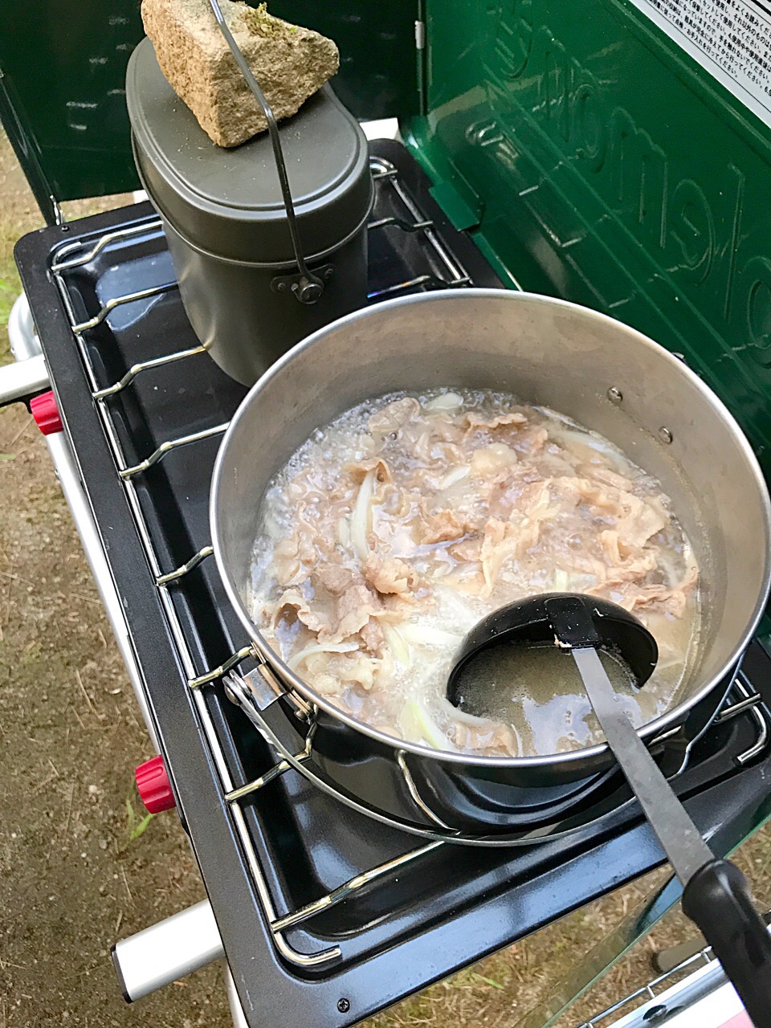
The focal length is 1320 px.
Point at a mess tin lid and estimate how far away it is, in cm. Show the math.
Location: (248, 173)
Endpoints: (132, 134), (367, 212)
Size in the image = √((367 − 132)² + (212 − 134)²) = 248 px
Real size ≈ 15.0 cm
Distance = focal length × real size / size in the image = 1320 × 15.0 / 248 = 79.8 cm
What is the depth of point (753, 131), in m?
0.706
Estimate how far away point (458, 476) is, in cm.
84.8
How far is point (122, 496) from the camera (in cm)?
85.9
